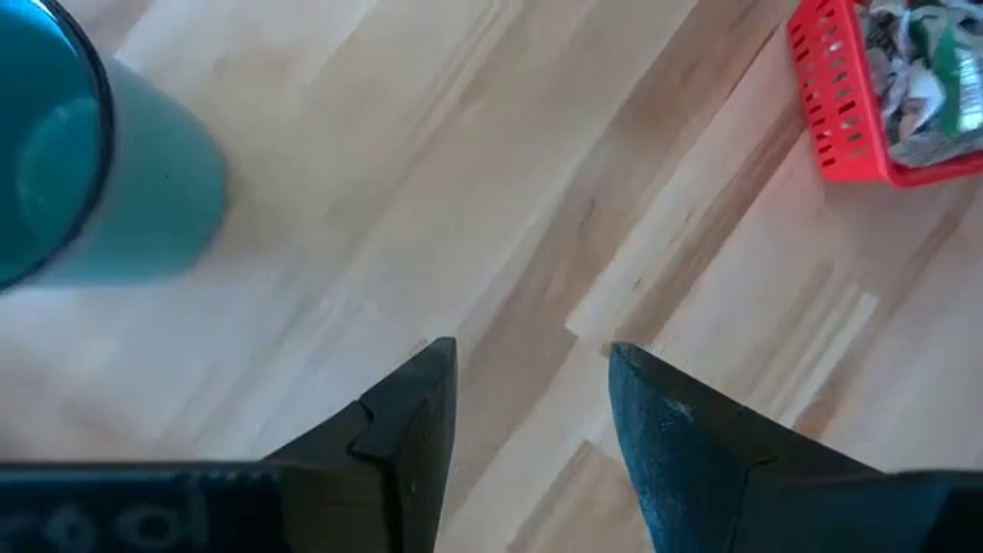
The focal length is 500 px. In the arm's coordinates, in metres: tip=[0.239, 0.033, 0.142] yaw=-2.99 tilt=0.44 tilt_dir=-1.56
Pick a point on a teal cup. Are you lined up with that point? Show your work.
Teal cup: pixel (111, 158)
Going straight down, the gripper lands at: (497, 342)
Error right in the image ≈ -0.129 m
Error up in the image ≈ 0.062 m
Image right, in the arm's axes = (cos(yaw), sin(yaw)) = (cos(-2.99), sin(-2.99)) = (-0.989, -0.151)
Image up, in the arm's axes = (-sin(yaw), cos(yaw)) = (0.151, -0.989)
Move = error right × image right + error up × image up = -0.129 × (-0.989, -0.151) + 0.062 × (0.151, -0.989) = (0.137, -0.042) m
New position = tip + move = (0.239, 0.033) + (0.137, -0.042) = (0.376, -0.009) m
Distance to move = √(0.137² + (-0.042)²) = 0.143 m
Lined up (within 0.02 m)? 0.143 ≥ 0.02, so no
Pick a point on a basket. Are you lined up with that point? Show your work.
Basket: pixel (840, 109)
Going straight down, the gripper lands at: (497, 342)
Error right in the image ≈ 0.161 m
Error up in the image ≈ 0.109 m
Image right, in the arm's axes = (cos(yaw), sin(yaw)) = (cos(-2.99), sin(-2.99)) = (-0.989, -0.151)
Image up, in the arm's axes = (-sin(yaw), cos(yaw)) = (0.151, -0.989)
Move = error right × image right + error up × image up = 0.161 × (-0.989, -0.151) + 0.109 × (0.151, -0.989) = (-0.143, -0.132) m
New position = tip + move = (0.239, 0.033) + (-0.143, -0.132) = (0.096, -0.099) m
Distance to move = √((-0.143)² + (-0.132)²) = 0.195 m
Lined up (within 0.02 m)? 0.195 ≥ 0.02, so no
